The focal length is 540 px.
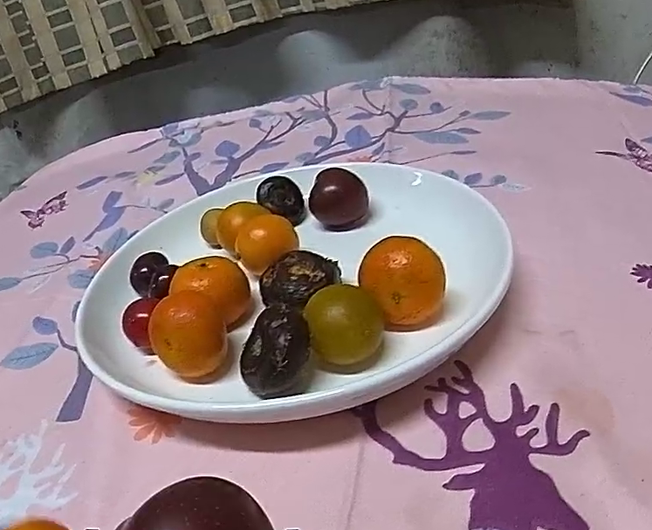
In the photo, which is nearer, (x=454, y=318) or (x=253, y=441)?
(x=253, y=441)

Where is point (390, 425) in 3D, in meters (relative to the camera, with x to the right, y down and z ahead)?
(0.029, 0.067, 0.223)

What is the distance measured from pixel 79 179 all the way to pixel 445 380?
51.6 cm

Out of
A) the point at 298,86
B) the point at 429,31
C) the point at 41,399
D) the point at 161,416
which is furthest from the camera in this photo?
the point at 298,86

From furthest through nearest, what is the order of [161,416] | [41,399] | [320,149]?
[320,149], [41,399], [161,416]

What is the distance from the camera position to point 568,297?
0.277 m

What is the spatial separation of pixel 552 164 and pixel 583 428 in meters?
0.274

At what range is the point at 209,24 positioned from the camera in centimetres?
86.5

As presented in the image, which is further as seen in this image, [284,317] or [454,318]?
[454,318]

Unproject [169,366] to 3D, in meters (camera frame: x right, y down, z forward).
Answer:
(-0.076, 0.049, 0.250)

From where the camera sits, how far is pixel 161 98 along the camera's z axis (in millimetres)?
1093

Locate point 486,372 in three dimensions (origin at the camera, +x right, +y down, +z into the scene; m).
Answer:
(0.076, 0.046, 0.242)

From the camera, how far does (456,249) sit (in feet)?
1.035

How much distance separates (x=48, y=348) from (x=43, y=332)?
0.026 metres

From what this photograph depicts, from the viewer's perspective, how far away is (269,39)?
1011 mm

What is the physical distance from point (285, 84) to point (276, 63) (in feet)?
0.157

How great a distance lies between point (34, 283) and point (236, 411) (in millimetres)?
298

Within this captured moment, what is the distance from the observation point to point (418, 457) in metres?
0.207

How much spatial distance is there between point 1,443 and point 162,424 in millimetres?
105

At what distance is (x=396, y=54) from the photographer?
39.45 inches

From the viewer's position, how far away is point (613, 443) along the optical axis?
7.62 inches

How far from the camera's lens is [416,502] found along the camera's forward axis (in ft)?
0.618

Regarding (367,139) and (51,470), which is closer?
(51,470)
